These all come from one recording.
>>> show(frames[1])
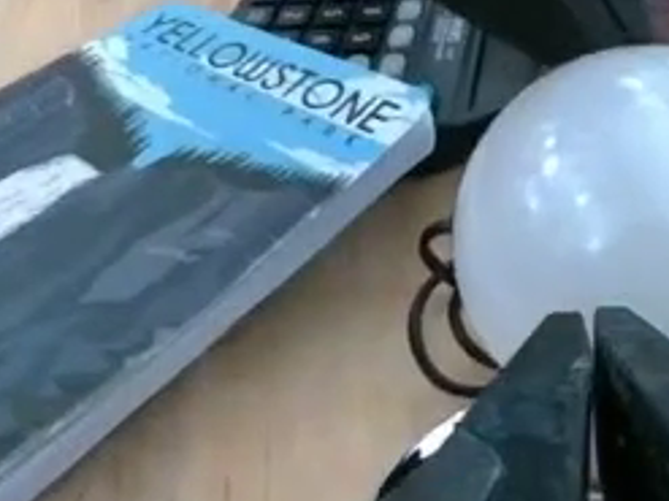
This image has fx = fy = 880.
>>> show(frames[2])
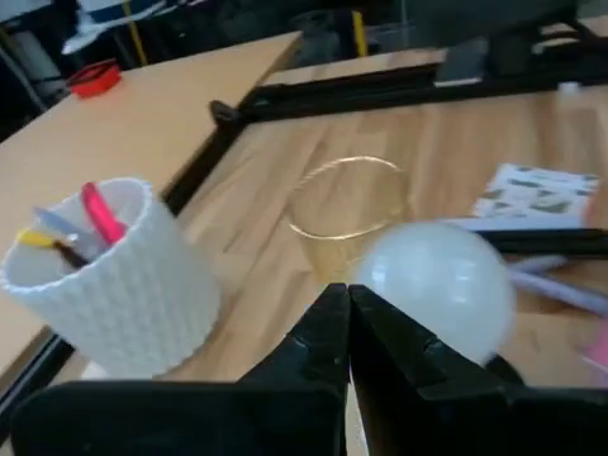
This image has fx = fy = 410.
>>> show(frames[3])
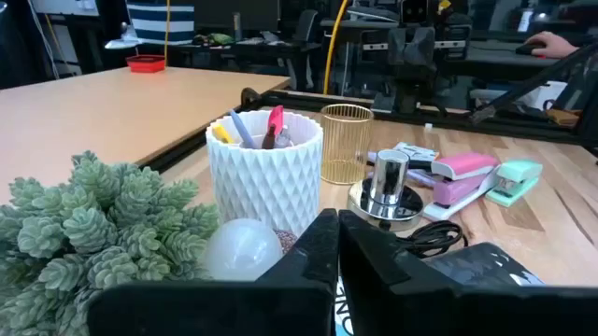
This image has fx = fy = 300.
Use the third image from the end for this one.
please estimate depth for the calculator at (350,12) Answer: 37.1cm
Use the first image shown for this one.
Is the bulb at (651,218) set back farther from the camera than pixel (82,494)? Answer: no
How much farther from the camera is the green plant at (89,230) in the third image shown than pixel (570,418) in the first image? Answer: 8.7cm
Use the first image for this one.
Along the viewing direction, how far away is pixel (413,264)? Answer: 29.3cm
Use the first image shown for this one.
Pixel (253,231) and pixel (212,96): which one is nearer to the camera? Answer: pixel (253,231)
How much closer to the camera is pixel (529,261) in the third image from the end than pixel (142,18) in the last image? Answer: 205.9cm
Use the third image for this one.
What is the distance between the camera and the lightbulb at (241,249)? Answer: 21.6cm
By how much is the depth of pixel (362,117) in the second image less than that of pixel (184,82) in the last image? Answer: 53.0cm
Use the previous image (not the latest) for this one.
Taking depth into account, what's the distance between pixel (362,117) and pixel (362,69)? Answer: 14.1cm
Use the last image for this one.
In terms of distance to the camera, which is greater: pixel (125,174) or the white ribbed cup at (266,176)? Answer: the white ribbed cup at (266,176)
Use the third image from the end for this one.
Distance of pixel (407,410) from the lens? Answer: 25.2cm
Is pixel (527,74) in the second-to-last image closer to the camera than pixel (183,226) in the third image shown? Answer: no
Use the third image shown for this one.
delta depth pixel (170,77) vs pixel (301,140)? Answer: 78.4cm
